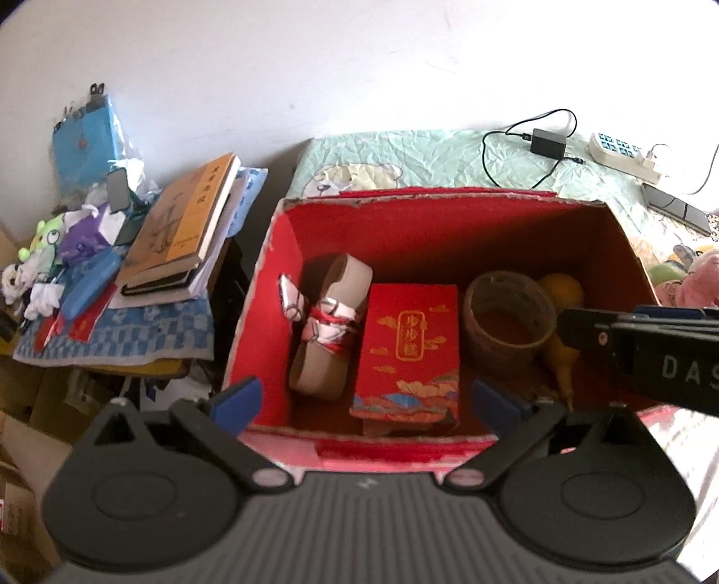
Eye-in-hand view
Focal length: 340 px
the small red packet box at (x=408, y=373), width
Use a full sentence.
The width of the small red packet box at (x=408, y=373) is 3.1 inches.
Camera distance of the red cardboard box at (x=415, y=236)? Use a full sentence.
From where the picture was taken, the red cardboard box at (x=415, y=236) is about 11.1 inches away.
